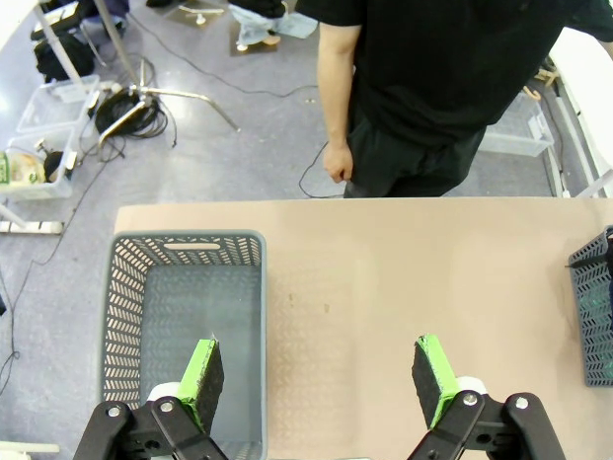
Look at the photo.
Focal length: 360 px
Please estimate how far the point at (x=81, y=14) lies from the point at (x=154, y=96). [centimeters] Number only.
89.8

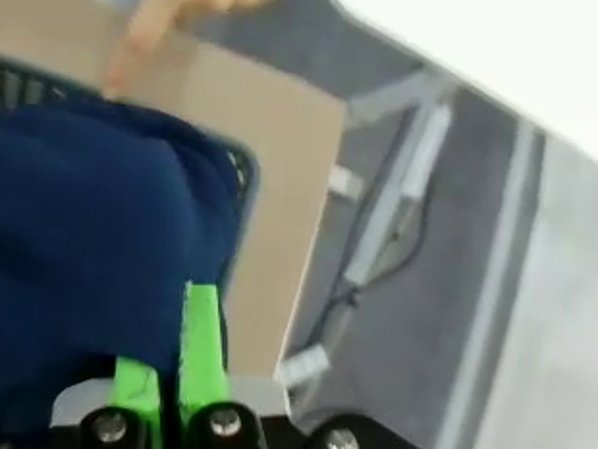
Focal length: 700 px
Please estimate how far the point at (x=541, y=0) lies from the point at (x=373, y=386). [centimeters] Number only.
111.0

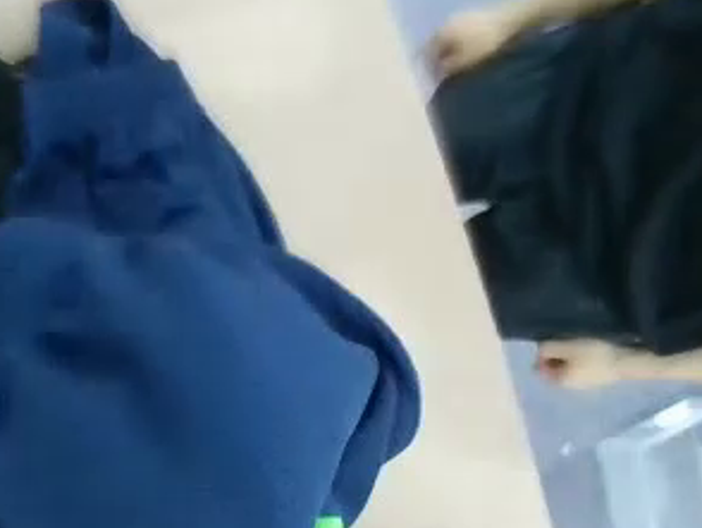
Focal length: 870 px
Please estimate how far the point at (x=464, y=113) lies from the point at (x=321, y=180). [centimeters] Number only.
28.4

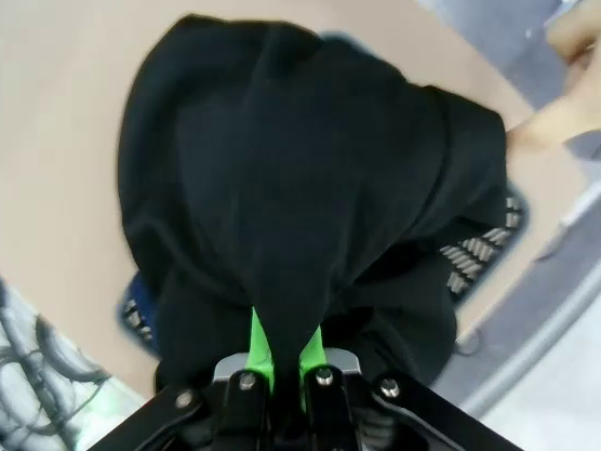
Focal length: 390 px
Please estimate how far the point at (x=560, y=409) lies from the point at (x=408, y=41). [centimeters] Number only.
138.0

